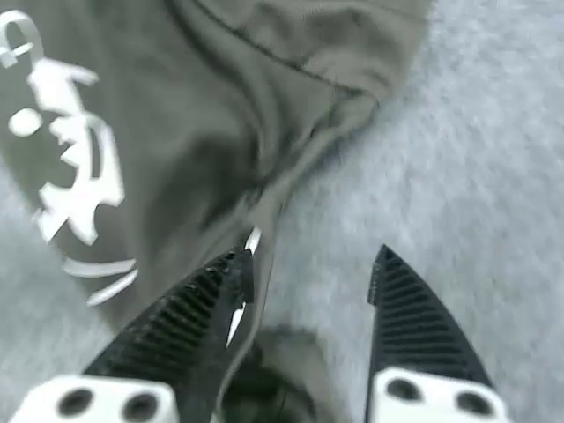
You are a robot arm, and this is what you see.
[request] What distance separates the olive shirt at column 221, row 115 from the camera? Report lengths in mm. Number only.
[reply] 192
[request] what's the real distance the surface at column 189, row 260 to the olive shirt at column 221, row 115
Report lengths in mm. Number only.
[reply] 75
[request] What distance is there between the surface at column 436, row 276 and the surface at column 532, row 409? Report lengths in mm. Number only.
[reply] 113
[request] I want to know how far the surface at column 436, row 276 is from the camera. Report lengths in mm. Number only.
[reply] 224
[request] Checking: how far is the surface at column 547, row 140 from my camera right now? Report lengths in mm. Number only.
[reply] 209
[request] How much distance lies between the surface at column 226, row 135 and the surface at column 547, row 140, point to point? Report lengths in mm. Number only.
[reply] 166
